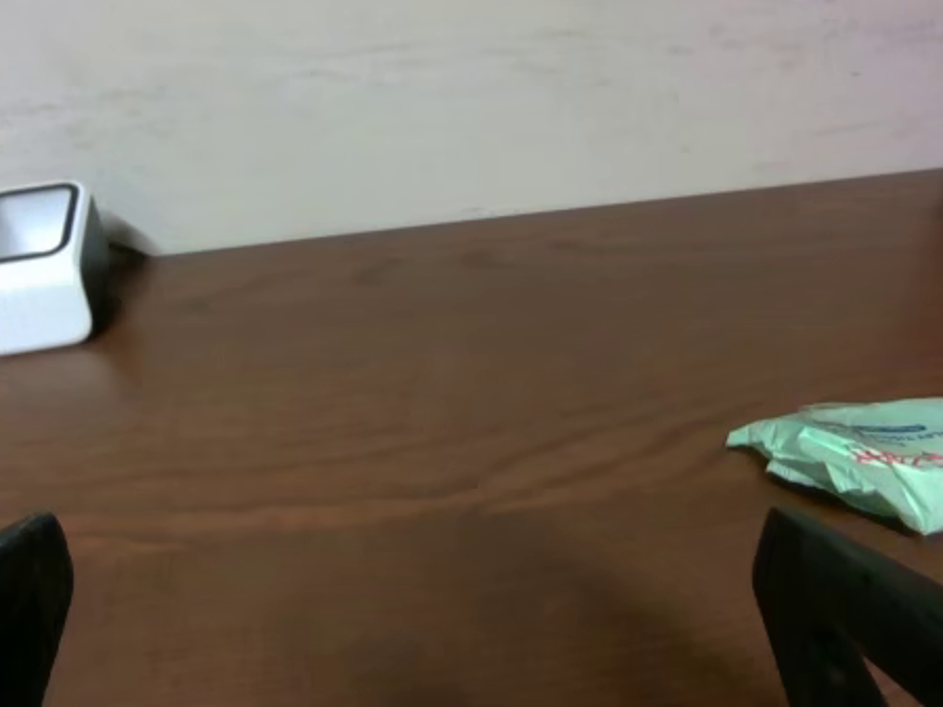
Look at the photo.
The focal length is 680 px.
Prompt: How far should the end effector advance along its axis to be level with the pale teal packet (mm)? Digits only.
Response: 161

